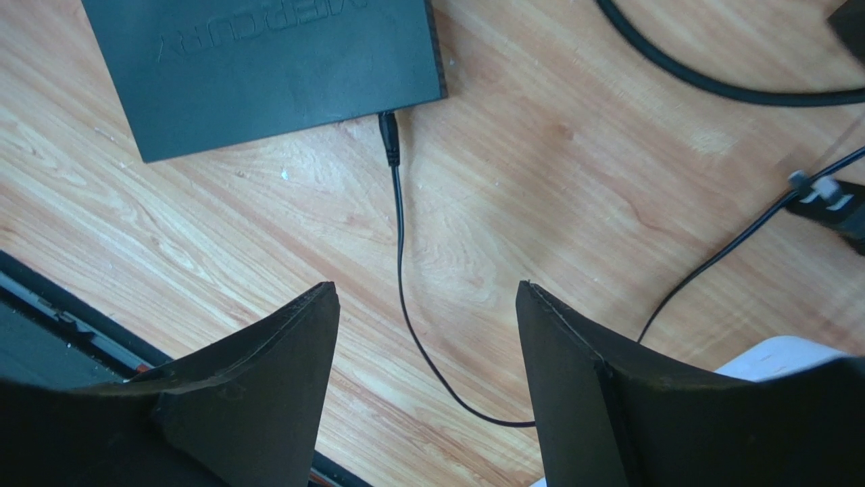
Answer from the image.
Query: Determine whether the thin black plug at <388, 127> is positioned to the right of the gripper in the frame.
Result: No
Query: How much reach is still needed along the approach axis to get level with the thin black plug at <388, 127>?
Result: 93 millimetres
